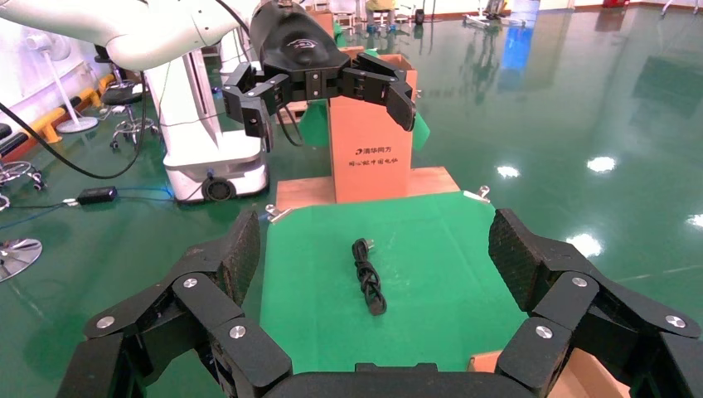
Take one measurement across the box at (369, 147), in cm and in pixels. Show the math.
Physical span ≈ 38.3 cm
Endpoints: (331, 150), (411, 145)
Span in pixels = √((411 - 331)² + (150 - 145)²) = 80 px
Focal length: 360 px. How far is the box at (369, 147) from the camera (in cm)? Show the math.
Distance = focal length · physical span / span in pixels = 360 · 38.3 / 80 = 172.3 cm
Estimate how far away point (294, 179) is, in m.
2.22
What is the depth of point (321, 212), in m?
0.96
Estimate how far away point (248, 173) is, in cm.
210.6
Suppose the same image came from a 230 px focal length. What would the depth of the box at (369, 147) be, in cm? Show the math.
Distance = focal length · physical span / span in pixels = 230 · 38.3 / 80 = 110.1 cm
